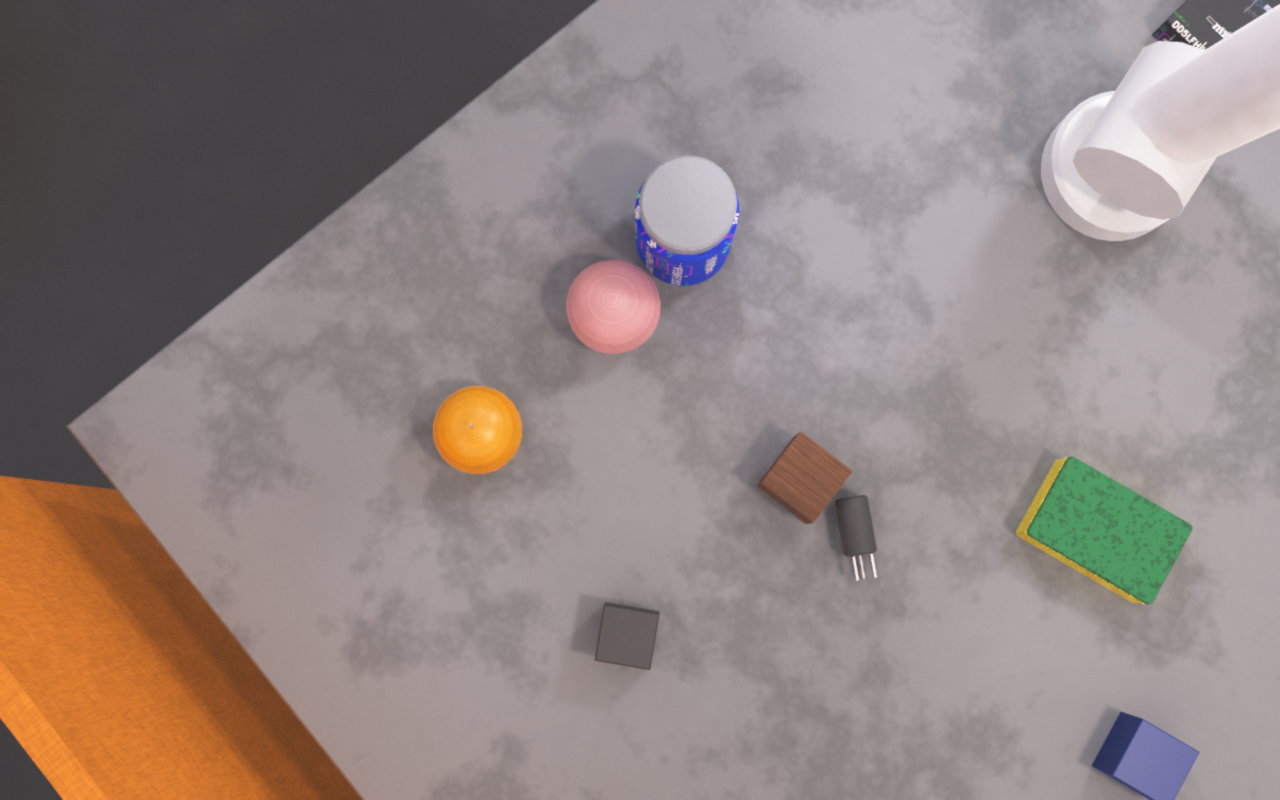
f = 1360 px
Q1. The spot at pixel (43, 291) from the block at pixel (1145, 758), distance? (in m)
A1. Around 1.380 m, point to point.

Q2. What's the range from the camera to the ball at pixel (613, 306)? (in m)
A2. That's 0.931 m.

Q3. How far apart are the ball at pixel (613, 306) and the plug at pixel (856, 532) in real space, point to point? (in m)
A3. Around 0.231 m.

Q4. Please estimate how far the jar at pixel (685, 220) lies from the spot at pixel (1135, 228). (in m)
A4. My estimate is 0.333 m.

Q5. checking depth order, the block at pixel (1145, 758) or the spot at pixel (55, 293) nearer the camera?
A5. The nearer one is the block at pixel (1145, 758).

